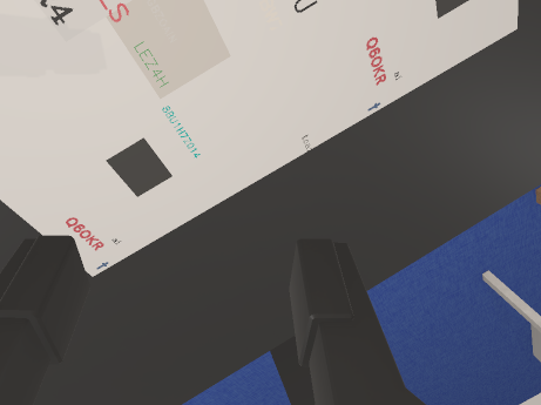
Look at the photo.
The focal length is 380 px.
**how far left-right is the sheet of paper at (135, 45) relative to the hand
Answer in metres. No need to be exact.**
left: 0.04 m

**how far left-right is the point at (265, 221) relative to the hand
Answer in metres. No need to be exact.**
right: 0.03 m

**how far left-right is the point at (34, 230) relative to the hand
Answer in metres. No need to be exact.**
left: 0.10 m

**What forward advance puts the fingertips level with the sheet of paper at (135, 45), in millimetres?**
about 123 mm

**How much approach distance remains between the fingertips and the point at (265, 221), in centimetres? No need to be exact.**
about 13 cm

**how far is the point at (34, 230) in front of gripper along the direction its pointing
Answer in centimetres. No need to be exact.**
about 10 cm

